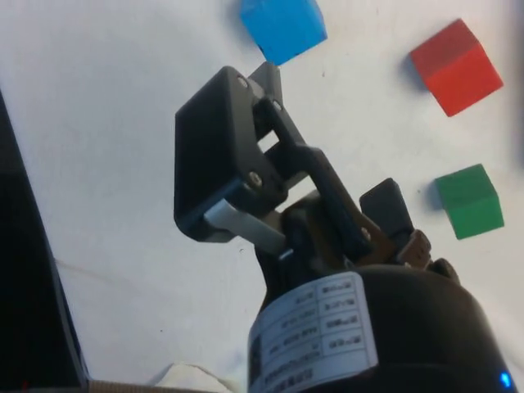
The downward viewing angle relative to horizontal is 49°.
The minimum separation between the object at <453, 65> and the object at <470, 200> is 4.3 inches.
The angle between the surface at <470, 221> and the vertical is 87°.
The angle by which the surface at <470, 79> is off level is 1°.
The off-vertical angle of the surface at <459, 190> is 5°.
